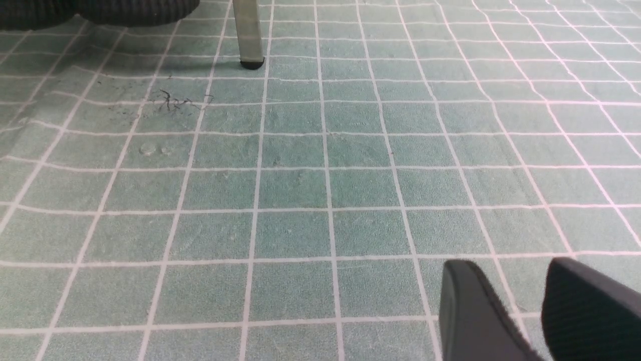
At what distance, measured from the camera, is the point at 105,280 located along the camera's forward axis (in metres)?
0.258

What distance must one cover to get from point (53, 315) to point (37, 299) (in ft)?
0.051

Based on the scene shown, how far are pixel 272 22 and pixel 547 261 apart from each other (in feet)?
1.217

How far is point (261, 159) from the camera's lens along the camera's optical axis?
0.335 meters

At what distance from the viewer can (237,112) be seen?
1.232 ft

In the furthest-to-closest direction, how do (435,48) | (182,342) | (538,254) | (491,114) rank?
1. (435,48)
2. (491,114)
3. (538,254)
4. (182,342)

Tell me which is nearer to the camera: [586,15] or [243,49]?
[243,49]

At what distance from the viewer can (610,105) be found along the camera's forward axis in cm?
40.2

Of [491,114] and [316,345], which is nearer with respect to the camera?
[316,345]

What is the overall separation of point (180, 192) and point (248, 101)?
0.115m

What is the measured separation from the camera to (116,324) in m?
0.240

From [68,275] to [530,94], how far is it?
15.12 inches

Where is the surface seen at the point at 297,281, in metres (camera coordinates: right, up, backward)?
(-0.019, -0.054, -0.262)

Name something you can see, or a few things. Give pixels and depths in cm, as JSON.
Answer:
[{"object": "shelf leg", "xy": [248, 34], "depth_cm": 40.2}]

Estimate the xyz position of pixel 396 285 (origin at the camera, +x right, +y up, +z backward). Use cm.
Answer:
(3.8, -5.6, -26.2)

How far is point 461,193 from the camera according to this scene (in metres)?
0.317

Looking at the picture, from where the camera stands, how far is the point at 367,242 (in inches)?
11.16

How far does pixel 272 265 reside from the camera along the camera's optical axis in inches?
10.60
